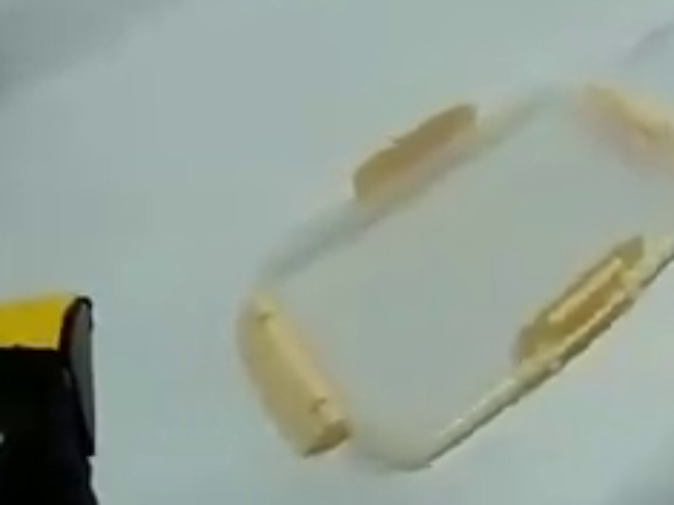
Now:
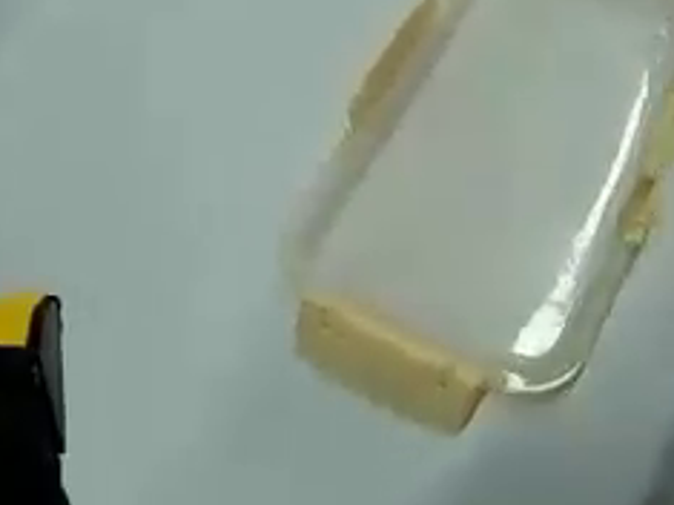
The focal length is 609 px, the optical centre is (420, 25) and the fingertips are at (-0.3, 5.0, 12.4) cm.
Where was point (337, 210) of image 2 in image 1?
[317, 253]
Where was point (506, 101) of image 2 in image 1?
[494, 220]
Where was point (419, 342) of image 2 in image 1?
[316, 374]
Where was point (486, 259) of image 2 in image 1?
[408, 334]
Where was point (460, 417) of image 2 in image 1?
[313, 443]
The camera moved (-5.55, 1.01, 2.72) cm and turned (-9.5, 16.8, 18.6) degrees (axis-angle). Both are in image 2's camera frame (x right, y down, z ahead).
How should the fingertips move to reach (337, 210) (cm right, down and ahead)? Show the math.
In image 1: (317, 253)
Lens distortion: noticeable, but triangulation still works here
Corrected for the turn = (317, 253) rotated by (9.5, -16.8, -18.6) degrees = (200, 208)
Parallax in x = 200 - 337 = -137 px
Pixels from centre = 200 - 420 = -220 px
Depth = (focal length * move right - pixels from centre * move ahead) / parallax = (609 * (-5.55) - (-220) * 2.72) / (-137) = (-3379.95 - (-598.4)) / (-137) = -2781.55 / (-137) = 20.3 cm
Right of the camera: about -2.9 cm
Down from the camera: about 6.4 cm
Offset = (right, down, depth) - fingertips = (-2.9, 6.4, 20.3) - (-0.3, 5.0, 12.4) = (-2.6, 1.4, 7.9) cm
Would the fingertips close on that exact spot? no
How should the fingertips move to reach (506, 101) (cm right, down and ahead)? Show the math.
In image 1: (494, 220)
Lens distortion: small
Corrected for the turn = (494, 220) rotated by (9.5, -16.8, -18.6) degrees = (358, 110)
Parallax in x = 358 - 506 = -148 px
Pixels from centre = 358 - 420 = -62 px
Depth = (focal length * move right - pixels from centre * move ahead) / parallax = (609 * (-5.55) - (-62) * 2.72) / (-148) = (-3379.95 - (-168.64)) / (-148) = -3211.31 / (-148) = 21.7 cm
Right of the camera = (x - centre x) * depth / focal length = (506 - 420) * 21.7 / 609 = 3.1 cm
Down from the camera = (y - centre y) * depth / focal length = (101 - 25) * 21.7 / 609 = 2.7 cm
Offset = (right, down, depth) - fingertips = (3.1, 2.7, 21.7) - (-0.3, 5.0, 12.4) = (3.4, -2.3, 9.3) cm
Would the fingertips close on that exact spot? no
